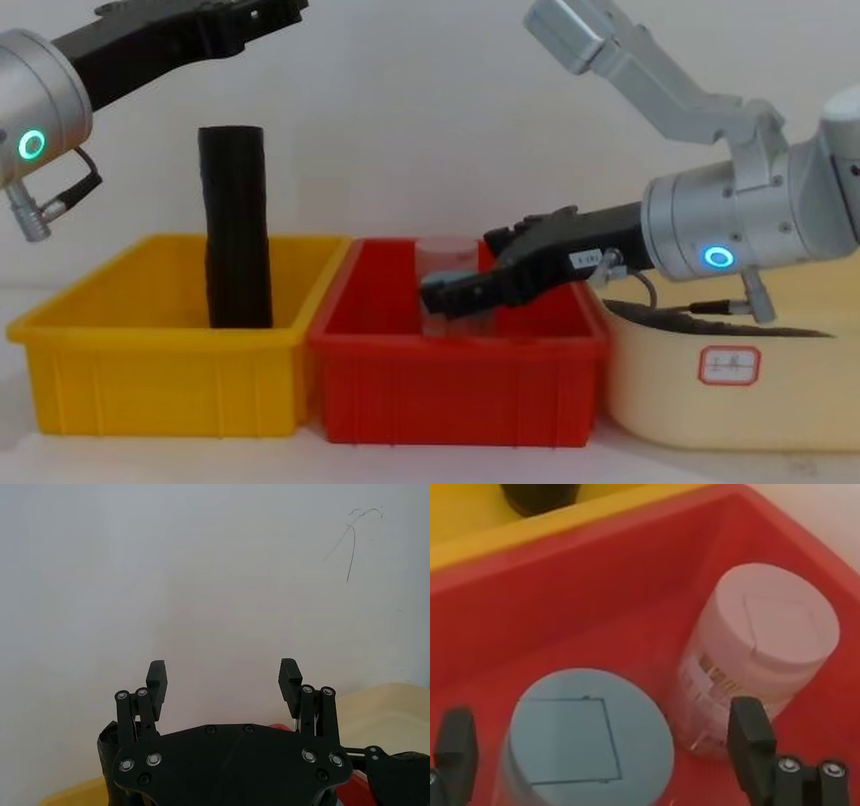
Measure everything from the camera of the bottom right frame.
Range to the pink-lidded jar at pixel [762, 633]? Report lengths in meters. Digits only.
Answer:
0.224
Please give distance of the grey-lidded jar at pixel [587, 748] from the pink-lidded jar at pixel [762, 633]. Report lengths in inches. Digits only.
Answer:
3.3
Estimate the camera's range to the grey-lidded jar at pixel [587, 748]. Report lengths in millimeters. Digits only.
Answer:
174
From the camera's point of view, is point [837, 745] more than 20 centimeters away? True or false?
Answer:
True.
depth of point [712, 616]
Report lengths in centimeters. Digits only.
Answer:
23.2
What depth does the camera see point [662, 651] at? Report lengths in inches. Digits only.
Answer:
12.1
